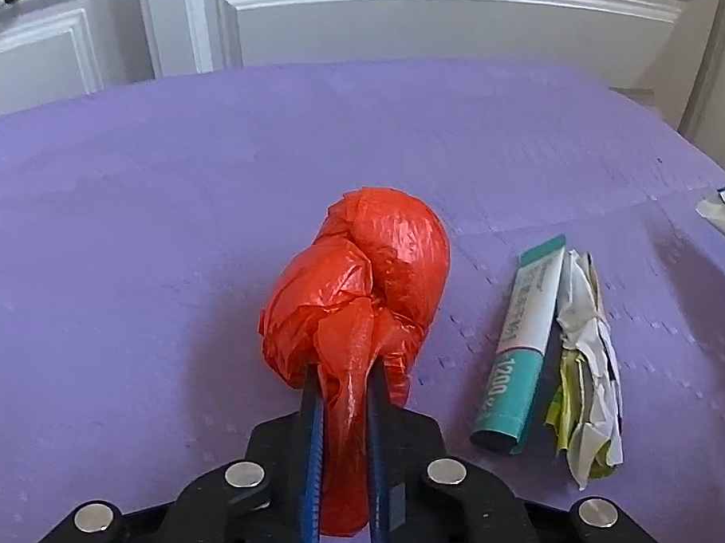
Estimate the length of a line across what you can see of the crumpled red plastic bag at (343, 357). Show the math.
Real size ≈ 4.2 cm
Opposite edges: (258, 329), (410, 379)
Apparent size = √((410 - 258)² + (379 - 329)²) = 160 px
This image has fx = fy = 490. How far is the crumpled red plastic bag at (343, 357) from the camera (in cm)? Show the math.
Distance from the camera = focal length × real size / apparent size = 490 × 4.2 / 160 = 12.9 cm
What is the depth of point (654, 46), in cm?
54.2
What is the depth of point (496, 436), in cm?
12.5
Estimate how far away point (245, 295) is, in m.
0.18
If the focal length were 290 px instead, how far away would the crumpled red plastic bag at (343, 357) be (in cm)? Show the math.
Distance from the camera = focal length × real size / apparent size = 290 × 4.2 / 160 = 7.6 cm
